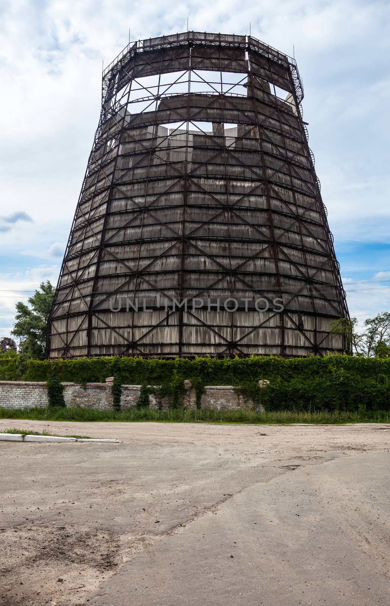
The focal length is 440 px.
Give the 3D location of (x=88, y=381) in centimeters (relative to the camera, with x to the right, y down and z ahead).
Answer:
(-600, 439, 2450)

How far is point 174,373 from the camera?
23.1m

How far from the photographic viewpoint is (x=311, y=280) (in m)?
29.7

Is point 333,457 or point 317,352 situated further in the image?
point 317,352

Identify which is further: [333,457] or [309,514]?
[333,457]

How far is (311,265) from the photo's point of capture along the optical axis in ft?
101

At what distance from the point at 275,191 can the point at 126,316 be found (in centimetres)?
1374

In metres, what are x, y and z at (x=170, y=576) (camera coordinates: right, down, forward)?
(-0.22, 2.47, 3.95)

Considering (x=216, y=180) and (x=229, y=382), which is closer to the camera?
(x=229, y=382)

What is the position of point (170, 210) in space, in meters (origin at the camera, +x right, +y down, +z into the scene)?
(-1.63, -6.24, 29.28)

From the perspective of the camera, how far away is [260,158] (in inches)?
1235

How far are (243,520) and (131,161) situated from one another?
30316mm

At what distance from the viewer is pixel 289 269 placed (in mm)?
28938

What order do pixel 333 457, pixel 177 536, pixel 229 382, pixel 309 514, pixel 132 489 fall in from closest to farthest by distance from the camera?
pixel 177 536 < pixel 309 514 < pixel 132 489 < pixel 333 457 < pixel 229 382

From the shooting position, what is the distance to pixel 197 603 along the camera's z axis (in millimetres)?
3520

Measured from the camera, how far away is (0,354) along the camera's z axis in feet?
205

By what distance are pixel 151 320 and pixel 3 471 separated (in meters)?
19.5

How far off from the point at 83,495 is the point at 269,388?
16.9 m

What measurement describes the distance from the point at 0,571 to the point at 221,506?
2.99 m

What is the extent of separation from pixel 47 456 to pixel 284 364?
615 inches

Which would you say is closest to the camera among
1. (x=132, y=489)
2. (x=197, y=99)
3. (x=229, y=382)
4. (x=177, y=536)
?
(x=177, y=536)

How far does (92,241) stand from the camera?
104ft

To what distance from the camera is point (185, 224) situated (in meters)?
28.5
